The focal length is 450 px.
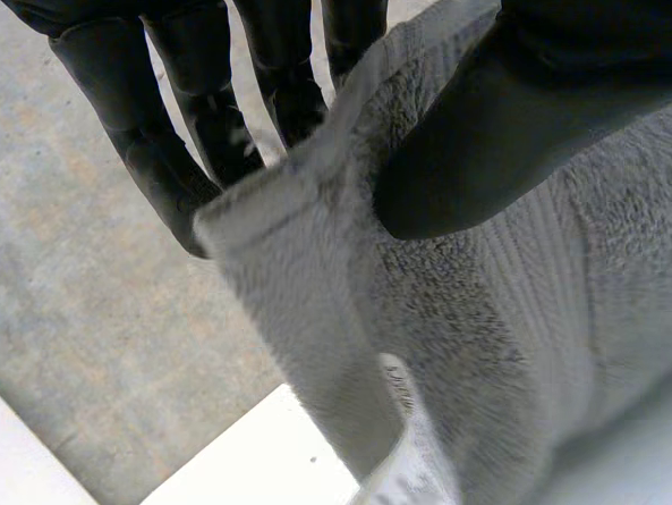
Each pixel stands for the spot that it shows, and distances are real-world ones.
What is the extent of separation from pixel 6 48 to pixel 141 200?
0.865 feet

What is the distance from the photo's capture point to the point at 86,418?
0.62m

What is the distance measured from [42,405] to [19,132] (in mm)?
378

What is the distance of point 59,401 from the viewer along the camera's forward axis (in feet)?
2.01

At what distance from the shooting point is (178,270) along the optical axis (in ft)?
2.18

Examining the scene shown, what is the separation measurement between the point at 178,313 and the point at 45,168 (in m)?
0.27

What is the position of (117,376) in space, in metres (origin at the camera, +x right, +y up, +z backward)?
(-0.315, -0.178, -0.634)

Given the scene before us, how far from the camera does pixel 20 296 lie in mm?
603

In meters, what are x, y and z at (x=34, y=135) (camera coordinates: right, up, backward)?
(-0.418, 0.162, -0.614)

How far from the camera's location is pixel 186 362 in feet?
2.17

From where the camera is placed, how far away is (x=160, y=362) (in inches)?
25.64

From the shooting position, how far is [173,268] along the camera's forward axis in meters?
0.66

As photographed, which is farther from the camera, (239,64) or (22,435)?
(239,64)

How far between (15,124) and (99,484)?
51.6 cm

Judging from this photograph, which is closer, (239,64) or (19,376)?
(19,376)

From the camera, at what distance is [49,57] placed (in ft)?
2.03

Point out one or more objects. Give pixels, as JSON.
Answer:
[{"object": "towel", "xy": [470, 347]}]
